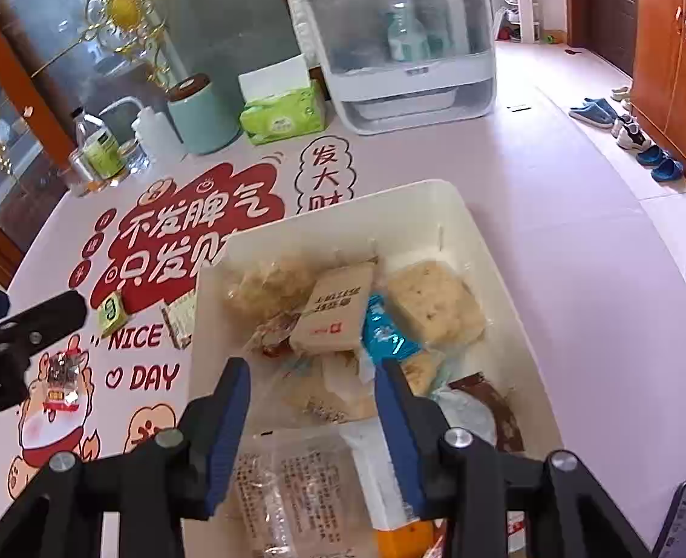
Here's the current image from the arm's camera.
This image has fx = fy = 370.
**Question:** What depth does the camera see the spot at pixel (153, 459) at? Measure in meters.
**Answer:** Depth: 0.064 m.

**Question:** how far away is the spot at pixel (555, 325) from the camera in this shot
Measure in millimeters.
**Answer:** Approximately 301 mm.

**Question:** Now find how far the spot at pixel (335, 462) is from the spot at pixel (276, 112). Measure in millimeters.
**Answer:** Approximately 521 mm.

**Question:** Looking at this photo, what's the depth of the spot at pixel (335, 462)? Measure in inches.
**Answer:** The depth is 9.0 in.

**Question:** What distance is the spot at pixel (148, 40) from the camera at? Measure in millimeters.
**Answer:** Somewhere near 529 mm.

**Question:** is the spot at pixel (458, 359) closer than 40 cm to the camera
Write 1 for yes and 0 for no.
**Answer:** 1

